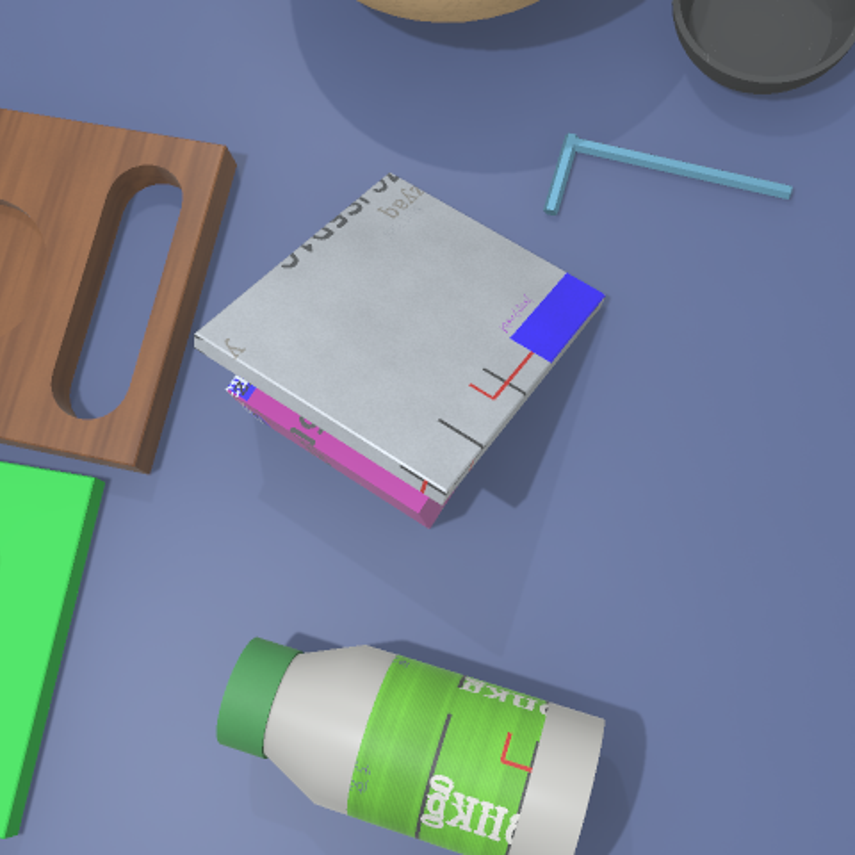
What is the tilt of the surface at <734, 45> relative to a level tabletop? about 0°
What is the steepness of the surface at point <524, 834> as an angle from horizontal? about 28°
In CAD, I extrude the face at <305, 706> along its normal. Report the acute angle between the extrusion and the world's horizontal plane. about 64°
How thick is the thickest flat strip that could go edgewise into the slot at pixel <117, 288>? about 2.5 cm
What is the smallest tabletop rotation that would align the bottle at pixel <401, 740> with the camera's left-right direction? about 17°
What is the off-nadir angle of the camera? about 14°
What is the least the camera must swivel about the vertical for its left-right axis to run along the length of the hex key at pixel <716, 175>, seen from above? about 17°
